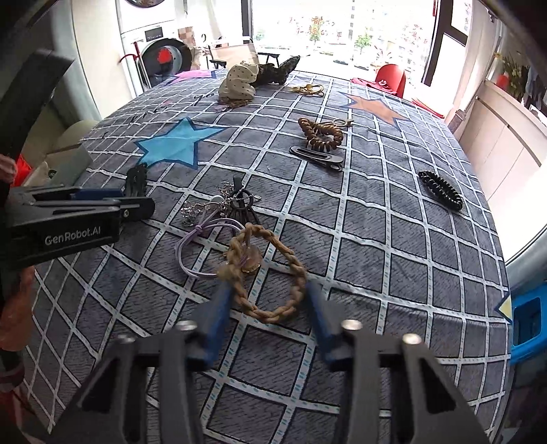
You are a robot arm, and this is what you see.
Query: Could you estimate how far the point at [424, 175] is from the camera (cm)? A rough figure will do. Return JSON.
Result: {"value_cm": 18}
Query: checking depth order, the point at [239, 112] or the point at [249, 269] nearer the camera? Return JSON.
Result: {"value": "point at [249, 269]"}
Query: If I'm looking through this camera, how far away is the point at [262, 364] (cm)? A rough figure will do. Return JSON.
Result: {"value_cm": 10}
Query: Check whether the point at [389, 314] lies at a greater depth than the point at [169, 142]. Return JSON.
Result: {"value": false}
